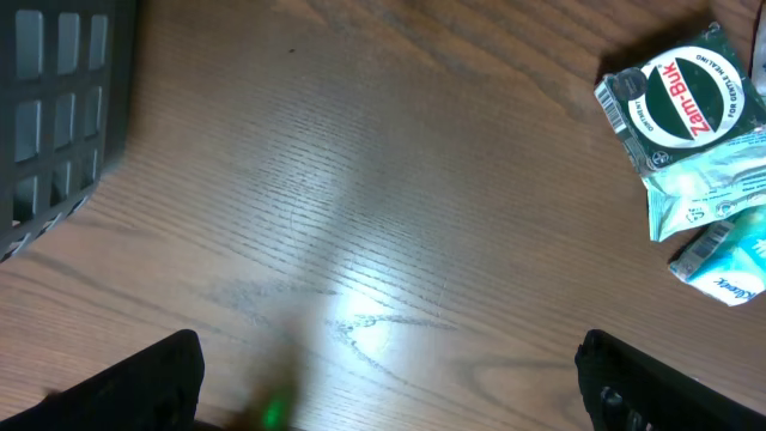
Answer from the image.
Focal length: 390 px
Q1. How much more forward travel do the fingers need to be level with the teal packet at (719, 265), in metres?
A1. ~0.147 m

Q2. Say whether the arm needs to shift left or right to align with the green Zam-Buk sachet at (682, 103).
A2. right

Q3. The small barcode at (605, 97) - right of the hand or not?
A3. yes

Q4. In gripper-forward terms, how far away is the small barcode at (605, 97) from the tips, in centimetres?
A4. ~16.8 cm

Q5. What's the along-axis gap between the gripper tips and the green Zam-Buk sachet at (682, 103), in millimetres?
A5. ~148 mm

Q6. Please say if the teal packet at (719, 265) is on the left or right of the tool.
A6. right

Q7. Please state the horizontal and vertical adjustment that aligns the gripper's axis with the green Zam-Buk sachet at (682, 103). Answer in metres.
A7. right: 0.165 m, up: 0.035 m

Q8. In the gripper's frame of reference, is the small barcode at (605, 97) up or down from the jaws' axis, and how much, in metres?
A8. up: 0.035 m

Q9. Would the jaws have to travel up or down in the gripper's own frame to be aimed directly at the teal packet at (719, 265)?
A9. down

